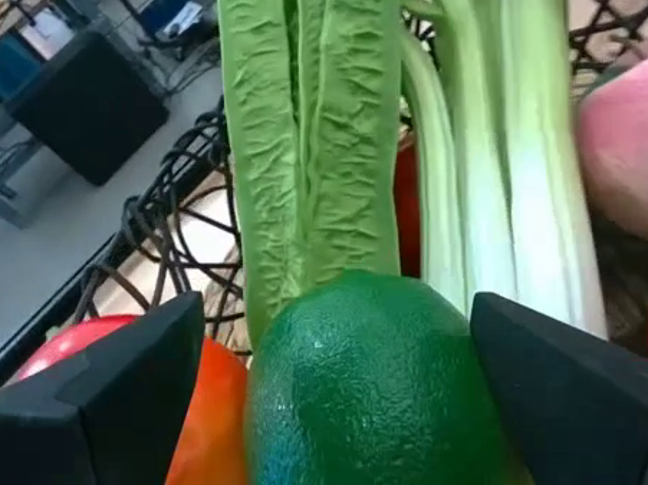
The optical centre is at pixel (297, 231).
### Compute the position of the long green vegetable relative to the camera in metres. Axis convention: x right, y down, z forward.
(0.004, -0.037, 0.166)

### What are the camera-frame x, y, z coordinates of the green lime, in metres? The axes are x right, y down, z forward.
(0.016, 0.033, 0.100)

